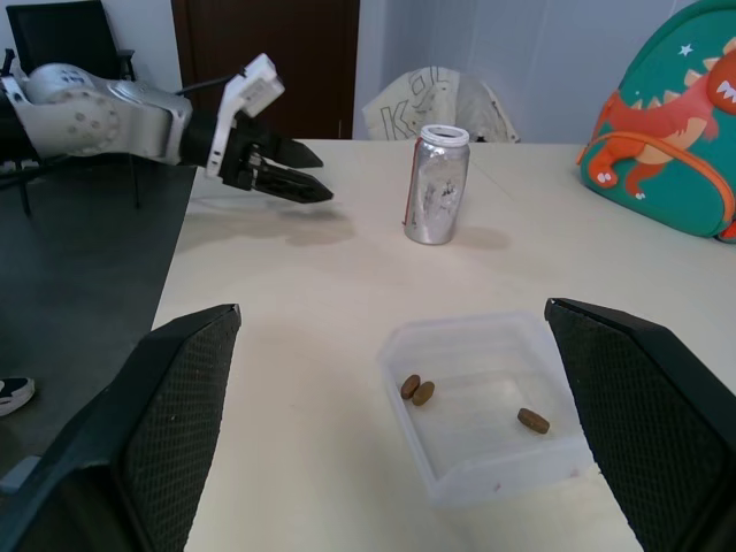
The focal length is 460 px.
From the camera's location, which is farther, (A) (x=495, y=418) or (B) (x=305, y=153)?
(B) (x=305, y=153)

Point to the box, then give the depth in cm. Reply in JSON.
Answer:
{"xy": [489, 403], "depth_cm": 28.3}

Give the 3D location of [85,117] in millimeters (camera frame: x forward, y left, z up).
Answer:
(343, 212, 122)

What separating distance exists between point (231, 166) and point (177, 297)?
0.130 m

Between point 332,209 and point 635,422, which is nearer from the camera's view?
point 635,422

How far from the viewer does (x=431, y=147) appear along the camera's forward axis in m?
0.412

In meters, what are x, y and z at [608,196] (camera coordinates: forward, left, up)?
(0.582, -0.315, 0.105)

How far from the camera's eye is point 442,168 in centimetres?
41.8

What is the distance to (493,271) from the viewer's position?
41.6cm

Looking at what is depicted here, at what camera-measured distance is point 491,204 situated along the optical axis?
544mm

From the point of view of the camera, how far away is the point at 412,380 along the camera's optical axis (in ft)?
0.941

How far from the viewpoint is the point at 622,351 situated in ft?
0.247

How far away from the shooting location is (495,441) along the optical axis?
0.854ft

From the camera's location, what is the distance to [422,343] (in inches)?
12.72

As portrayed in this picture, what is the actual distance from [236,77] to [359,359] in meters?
0.261

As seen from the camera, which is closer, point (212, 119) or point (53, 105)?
point (53, 105)

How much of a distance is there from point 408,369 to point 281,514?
4.81 inches

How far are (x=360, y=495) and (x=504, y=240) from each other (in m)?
0.320
